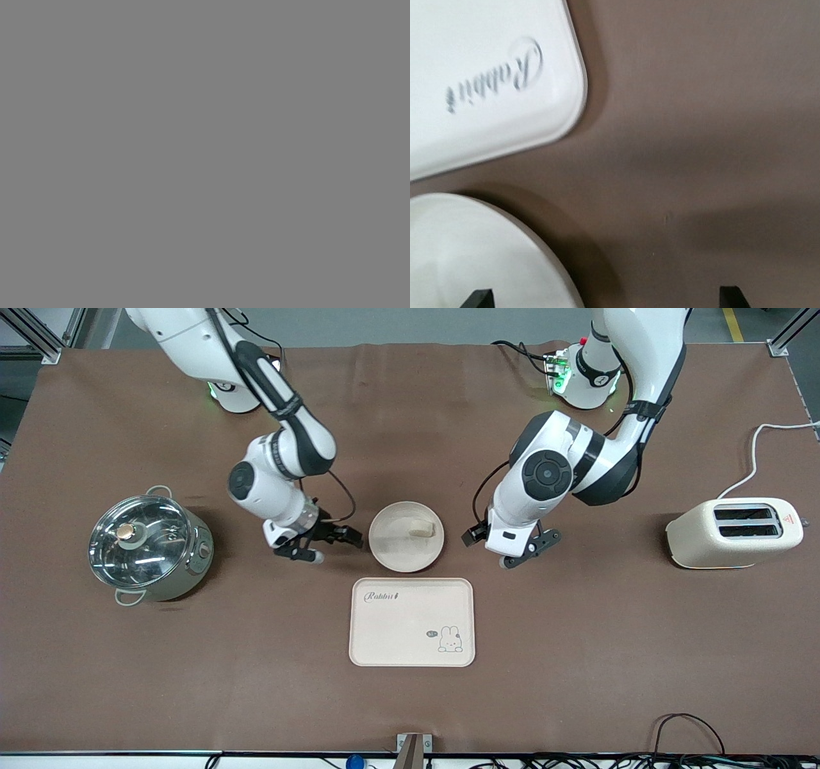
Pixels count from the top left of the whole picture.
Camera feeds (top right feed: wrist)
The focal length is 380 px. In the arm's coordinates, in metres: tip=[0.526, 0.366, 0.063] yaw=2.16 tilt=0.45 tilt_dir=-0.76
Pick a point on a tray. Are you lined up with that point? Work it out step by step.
Tray: at (415, 66)
Going straight down, the gripper lands at: (658, 238)
Gap right in the image ≈ -0.179 m
Gap up in the image ≈ 0.101 m
Image right, in the arm's axes = (cos(yaw), sin(yaw)) = (cos(2.16), sin(2.16)) = (-0.556, 0.831)
Image up, in the arm's axes = (-sin(yaw), cos(yaw)) = (-0.831, -0.556)
Move = gap right × image right + gap up × image up = -0.179 × (-0.556, 0.831) + 0.101 × (-0.831, -0.556) = (0.016, -0.205) m
Goal = tip + move = (0.526, 0.366) + (0.016, -0.205) = (0.542, 0.161) m
Distance to move = √(0.016² + (-0.205)²) = 0.206 m
Lined up (within 0.02 m)? 0.206 ≥ 0.02, so no
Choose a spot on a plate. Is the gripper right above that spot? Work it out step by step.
Plate: at (453, 272)
Going straight down, the gripper lands at: (658, 238)
Gap right in the image ≈ -0.169 m
Gap up in the image ≈ -0.057 m
Image right, in the arm's axes = (cos(yaw), sin(yaw)) = (cos(2.16), sin(2.16)) = (-0.556, 0.831)
Image up, in the arm's axes = (-sin(yaw), cos(yaw)) = (-0.831, -0.556)
Move = gap right × image right + gap up × image up = -0.169 × (-0.556, 0.831) + (-0.057) × (-0.831, -0.556) = (0.141, -0.109) m
Goal = tip + move = (0.526, 0.366) + (0.141, -0.109) = (0.667, 0.257) m
Distance to move = √(0.141² + (-0.109)²) = 0.178 m
Lined up (within 0.02 m)? 0.178 ≥ 0.02, so no
